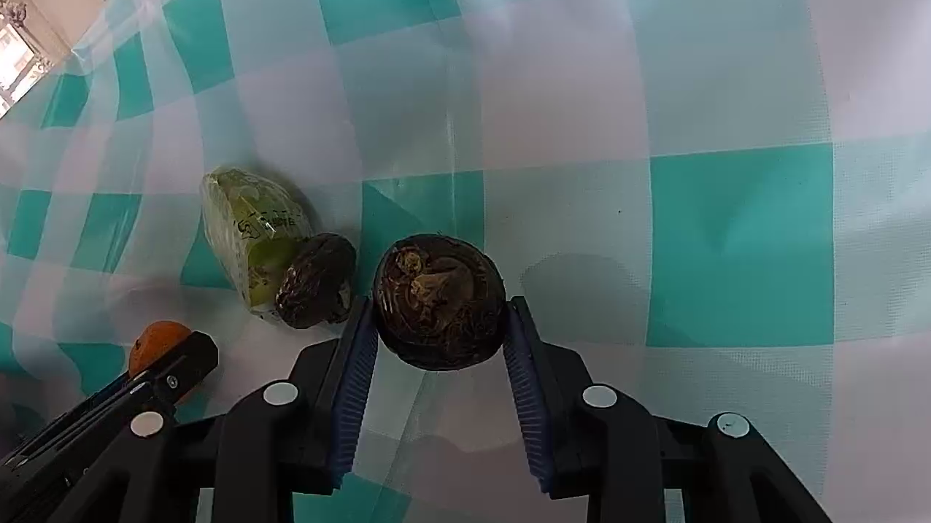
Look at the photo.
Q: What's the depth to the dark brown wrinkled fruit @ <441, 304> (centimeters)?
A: Roughly 11.0 centimeters.
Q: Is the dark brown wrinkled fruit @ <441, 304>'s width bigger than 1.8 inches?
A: nope
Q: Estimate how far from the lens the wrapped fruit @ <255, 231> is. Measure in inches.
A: I'd estimate 6.2 inches.
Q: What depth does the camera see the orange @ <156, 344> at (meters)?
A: That's 0.163 meters.
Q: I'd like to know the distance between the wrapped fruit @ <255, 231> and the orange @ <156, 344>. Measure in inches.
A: My estimate is 3.0 inches.
